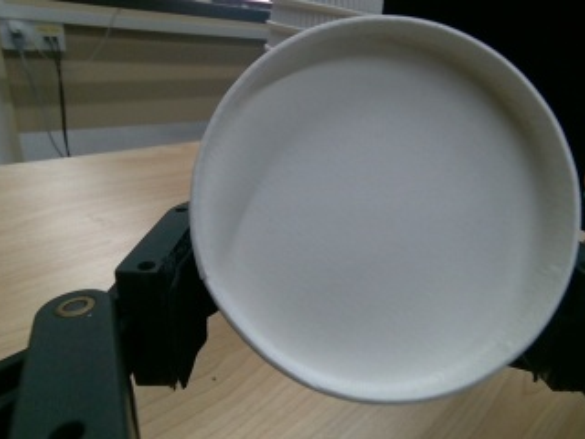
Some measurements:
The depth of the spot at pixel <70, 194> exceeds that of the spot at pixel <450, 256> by 30.5 cm.
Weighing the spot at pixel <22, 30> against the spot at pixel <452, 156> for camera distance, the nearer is the spot at pixel <452, 156>.
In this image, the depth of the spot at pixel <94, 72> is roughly 139.9 cm.
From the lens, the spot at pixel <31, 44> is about 124.8 cm away.
